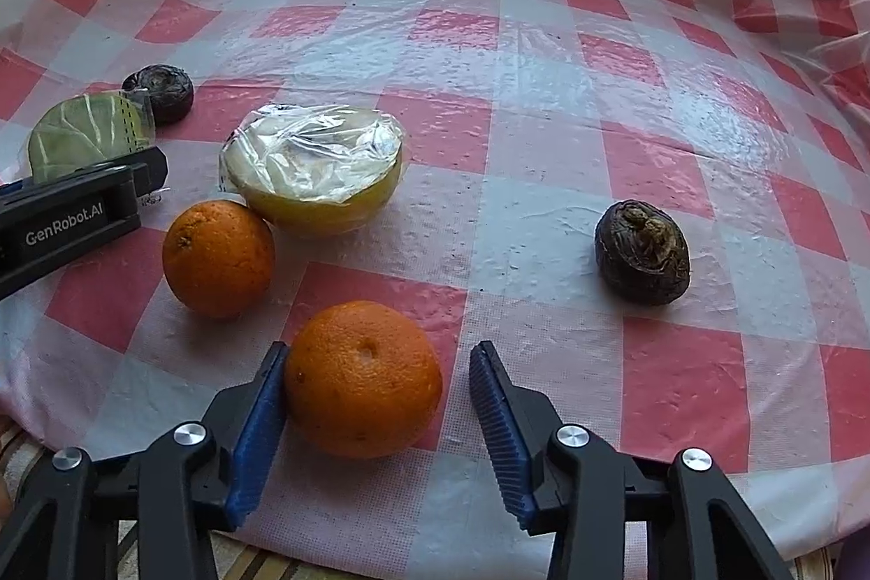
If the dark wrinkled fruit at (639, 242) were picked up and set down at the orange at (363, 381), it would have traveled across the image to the left.
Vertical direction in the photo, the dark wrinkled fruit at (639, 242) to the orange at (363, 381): down.
